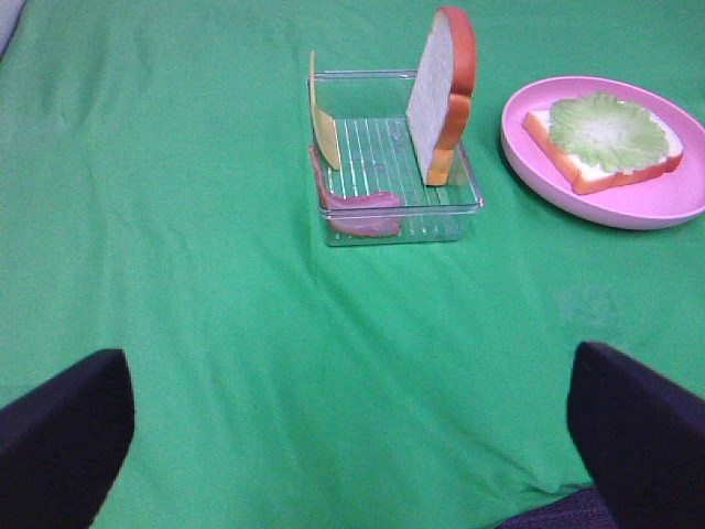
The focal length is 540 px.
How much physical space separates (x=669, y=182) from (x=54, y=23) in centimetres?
69.6

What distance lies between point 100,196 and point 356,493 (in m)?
0.327

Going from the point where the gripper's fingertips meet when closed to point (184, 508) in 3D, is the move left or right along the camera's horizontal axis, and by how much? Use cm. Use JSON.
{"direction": "left", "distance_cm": 9.8}

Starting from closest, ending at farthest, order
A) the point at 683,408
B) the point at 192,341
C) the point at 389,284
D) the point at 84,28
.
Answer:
1. the point at 683,408
2. the point at 192,341
3. the point at 389,284
4. the point at 84,28

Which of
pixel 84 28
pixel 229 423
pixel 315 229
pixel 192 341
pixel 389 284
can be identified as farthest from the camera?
pixel 84 28

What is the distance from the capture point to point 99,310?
0.406 metres

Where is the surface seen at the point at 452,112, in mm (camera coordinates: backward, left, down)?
(-441, -82, -103)

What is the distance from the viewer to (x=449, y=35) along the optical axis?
0.437 metres

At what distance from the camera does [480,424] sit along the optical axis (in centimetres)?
36.6

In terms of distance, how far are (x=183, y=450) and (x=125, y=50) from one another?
471 millimetres

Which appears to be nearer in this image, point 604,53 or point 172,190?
point 172,190

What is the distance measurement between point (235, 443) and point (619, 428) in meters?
0.291

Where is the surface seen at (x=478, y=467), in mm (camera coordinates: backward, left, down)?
(-348, -81, 144)

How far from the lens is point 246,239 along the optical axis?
45.7cm

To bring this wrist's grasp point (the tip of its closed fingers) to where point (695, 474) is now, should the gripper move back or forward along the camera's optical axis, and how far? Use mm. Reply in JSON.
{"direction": "back", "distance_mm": 39}

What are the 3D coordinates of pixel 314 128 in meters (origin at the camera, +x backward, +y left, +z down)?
(-0.507, 0.034, -0.104)

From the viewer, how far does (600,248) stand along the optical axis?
473 mm

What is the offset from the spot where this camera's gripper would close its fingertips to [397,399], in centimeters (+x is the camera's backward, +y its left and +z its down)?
(-25.3, -3.2, 7.8)

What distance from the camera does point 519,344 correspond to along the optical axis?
1.337ft

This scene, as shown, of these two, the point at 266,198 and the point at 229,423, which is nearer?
the point at 229,423

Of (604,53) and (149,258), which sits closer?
(149,258)

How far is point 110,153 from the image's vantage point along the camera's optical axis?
0.514m

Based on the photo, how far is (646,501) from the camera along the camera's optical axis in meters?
0.095

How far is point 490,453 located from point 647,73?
525mm

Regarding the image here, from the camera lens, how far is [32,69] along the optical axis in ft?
1.934

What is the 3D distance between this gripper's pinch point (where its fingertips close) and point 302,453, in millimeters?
251

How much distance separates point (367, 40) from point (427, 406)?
1.528 ft
